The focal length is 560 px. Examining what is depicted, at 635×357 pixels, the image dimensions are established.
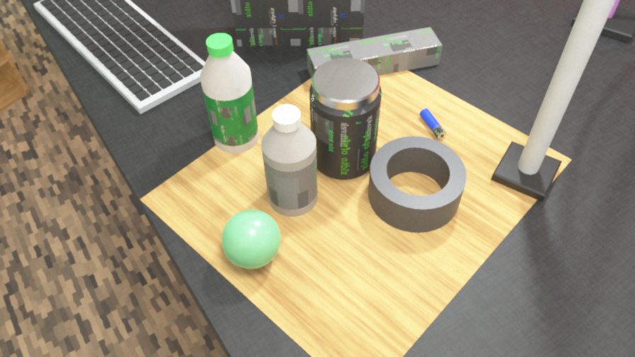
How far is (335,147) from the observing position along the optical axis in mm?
670

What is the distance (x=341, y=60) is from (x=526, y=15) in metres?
0.457

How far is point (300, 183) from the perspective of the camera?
0.641 meters

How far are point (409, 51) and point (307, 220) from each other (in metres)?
0.321

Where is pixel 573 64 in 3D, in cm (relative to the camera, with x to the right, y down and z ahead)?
(26.3, -11.7, 57.0)

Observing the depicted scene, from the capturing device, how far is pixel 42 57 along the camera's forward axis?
2.118 metres

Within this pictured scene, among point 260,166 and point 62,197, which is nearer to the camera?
point 260,166

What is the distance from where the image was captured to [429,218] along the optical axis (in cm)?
64.7

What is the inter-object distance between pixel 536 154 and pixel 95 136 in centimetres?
155.1

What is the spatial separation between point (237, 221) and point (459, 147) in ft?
1.083

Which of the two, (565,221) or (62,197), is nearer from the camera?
(565,221)

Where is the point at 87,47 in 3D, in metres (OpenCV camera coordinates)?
(-0.364, -0.207, 0.881)

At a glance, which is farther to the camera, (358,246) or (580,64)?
(358,246)

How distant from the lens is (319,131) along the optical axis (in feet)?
2.180

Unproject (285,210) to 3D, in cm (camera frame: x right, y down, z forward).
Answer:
(-3.9, 3.9, 67.9)

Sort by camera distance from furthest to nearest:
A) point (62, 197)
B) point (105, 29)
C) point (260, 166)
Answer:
point (62, 197)
point (105, 29)
point (260, 166)

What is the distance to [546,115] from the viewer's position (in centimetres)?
63.0

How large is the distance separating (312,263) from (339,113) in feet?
0.576

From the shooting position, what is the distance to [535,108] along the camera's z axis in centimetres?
80.2

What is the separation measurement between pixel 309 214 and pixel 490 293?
9.05 inches

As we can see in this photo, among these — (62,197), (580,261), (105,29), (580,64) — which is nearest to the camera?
(580,64)

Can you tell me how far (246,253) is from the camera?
0.596m

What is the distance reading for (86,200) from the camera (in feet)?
5.509
